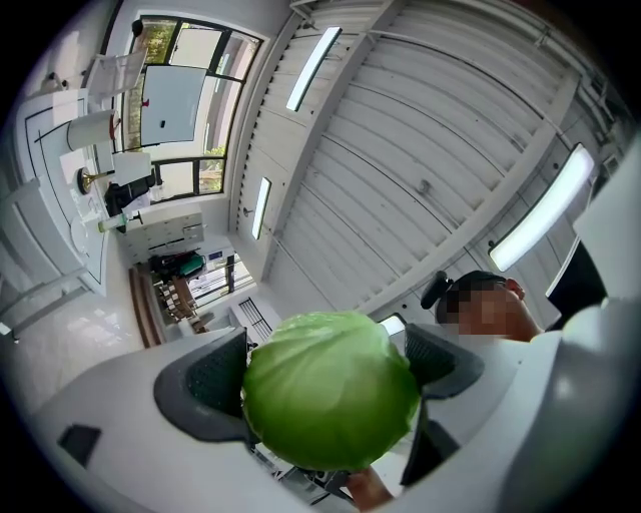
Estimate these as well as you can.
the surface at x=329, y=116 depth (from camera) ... 4.6 ft
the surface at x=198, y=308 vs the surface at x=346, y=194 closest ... the surface at x=346, y=194
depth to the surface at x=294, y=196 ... 7.3 ft
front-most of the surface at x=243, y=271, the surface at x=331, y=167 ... the surface at x=331, y=167
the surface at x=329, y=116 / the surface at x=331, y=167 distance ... 2.1 ft
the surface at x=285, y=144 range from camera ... 6.6 ft
